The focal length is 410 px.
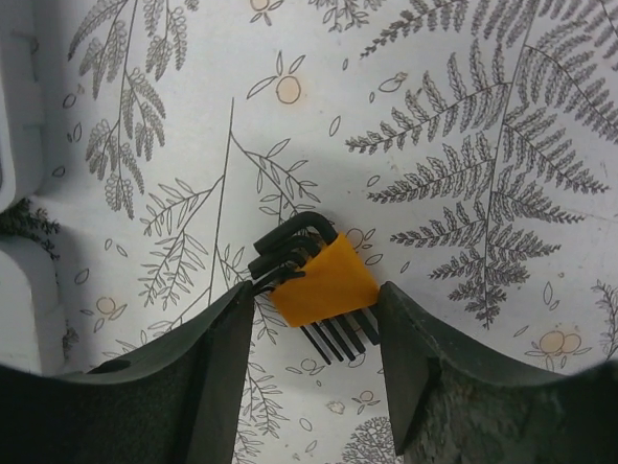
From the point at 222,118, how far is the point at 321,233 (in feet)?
0.168

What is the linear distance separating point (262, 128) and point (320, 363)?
0.308ft

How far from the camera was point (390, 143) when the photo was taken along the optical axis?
139 millimetres

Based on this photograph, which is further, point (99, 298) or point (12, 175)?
point (99, 298)

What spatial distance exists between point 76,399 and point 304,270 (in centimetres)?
10.3

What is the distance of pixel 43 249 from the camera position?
5.74 inches

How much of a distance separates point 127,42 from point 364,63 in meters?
0.076

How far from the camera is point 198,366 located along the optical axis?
0.263 ft

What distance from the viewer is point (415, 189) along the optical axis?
143mm

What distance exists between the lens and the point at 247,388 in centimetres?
16.9

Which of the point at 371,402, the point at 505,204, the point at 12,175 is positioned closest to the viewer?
the point at 12,175

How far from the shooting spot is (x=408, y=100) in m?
0.134

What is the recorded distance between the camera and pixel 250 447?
0.179 metres

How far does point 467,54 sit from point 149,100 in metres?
0.105

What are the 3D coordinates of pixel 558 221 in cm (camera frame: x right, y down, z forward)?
(9.0, -0.4, 14.4)

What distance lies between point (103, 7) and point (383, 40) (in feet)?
0.290

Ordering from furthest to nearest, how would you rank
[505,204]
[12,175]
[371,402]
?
[371,402] > [505,204] > [12,175]

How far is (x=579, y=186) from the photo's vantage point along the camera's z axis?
141mm

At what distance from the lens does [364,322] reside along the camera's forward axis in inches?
6.10

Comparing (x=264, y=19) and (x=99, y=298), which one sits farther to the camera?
(x=99, y=298)

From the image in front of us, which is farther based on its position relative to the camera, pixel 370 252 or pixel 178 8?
pixel 370 252

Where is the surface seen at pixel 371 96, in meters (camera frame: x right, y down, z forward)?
(0.021, -0.044, 0.134)

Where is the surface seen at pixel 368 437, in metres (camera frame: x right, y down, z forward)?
(0.026, 0.089, 0.175)
